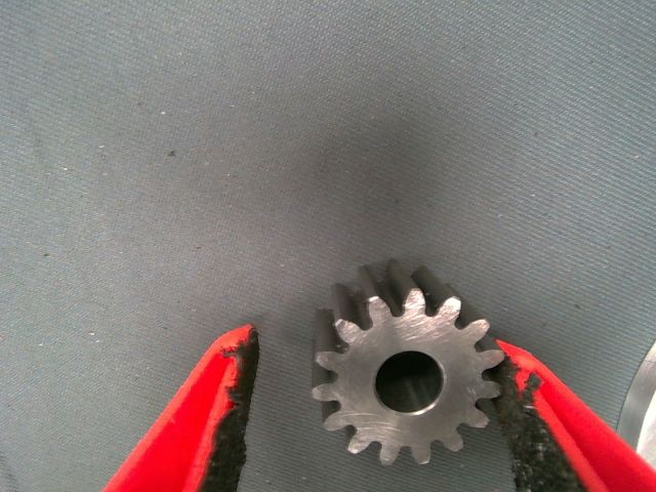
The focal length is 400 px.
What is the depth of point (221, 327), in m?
0.106
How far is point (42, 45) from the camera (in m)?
0.090
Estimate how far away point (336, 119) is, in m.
0.097
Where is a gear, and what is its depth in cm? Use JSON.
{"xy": [397, 378], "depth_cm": 8.8}
